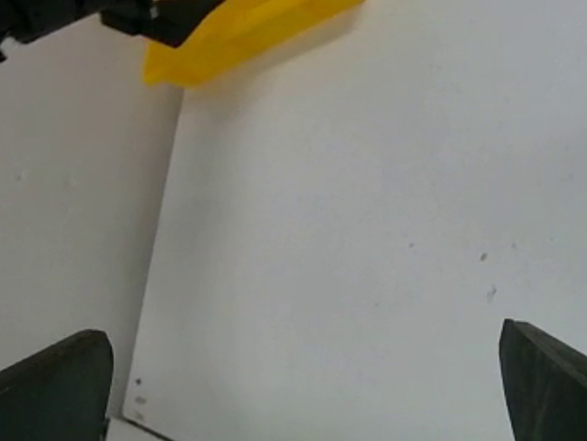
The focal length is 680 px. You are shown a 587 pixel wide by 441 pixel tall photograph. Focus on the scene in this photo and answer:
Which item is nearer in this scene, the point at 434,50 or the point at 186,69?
the point at 434,50

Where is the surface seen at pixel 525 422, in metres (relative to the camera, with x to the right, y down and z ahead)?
(0.045, 0.039, 0.128)

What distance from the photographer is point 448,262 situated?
482 millimetres

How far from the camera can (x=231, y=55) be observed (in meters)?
0.788

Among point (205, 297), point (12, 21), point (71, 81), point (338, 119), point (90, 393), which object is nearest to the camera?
point (90, 393)

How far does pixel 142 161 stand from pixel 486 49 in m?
0.548

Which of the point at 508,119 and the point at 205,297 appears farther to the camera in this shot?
the point at 205,297

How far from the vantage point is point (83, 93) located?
0.885 meters

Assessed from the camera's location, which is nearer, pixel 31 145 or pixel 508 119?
pixel 508 119

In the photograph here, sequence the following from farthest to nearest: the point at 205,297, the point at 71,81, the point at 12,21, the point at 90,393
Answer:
the point at 71,81
the point at 205,297
the point at 12,21
the point at 90,393

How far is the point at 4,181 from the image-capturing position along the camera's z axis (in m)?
0.821

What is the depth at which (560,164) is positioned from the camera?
1.397ft

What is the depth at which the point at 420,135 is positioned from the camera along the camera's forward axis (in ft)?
1.752

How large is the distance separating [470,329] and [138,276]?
0.560 m

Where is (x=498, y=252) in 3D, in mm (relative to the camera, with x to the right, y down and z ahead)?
(138, 21, 449)

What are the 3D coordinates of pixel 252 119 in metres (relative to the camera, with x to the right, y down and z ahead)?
(-0.044, -0.109, 0.755)

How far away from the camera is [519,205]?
44.4cm

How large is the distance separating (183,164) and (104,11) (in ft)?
0.789

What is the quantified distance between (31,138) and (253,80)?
0.944 ft

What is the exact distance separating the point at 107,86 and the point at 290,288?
43.6 centimetres

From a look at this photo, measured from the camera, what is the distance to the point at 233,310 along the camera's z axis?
0.697 meters

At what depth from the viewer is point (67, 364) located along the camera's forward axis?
0.415 feet

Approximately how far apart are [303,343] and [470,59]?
27.3 cm
